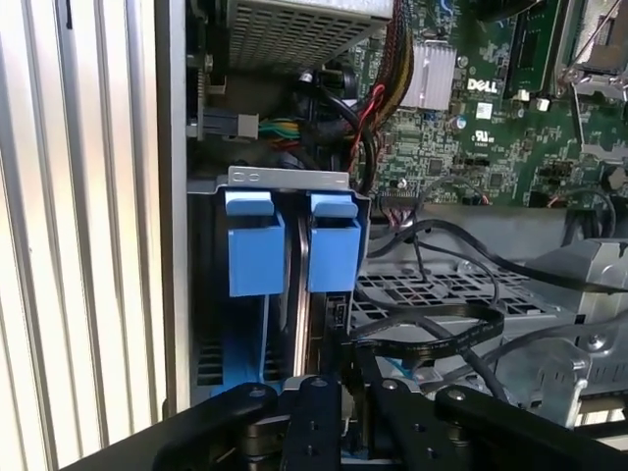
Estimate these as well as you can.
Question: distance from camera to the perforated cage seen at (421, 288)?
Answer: Roughly 11.3 in

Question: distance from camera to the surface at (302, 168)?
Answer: Roughly 9.8 in

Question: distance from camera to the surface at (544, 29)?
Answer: Roughly 10.4 in

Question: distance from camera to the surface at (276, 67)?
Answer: Roughly 8.7 in

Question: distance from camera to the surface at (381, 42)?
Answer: Roughly 10.3 in

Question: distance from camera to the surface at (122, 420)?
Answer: Roughly 12.4 in

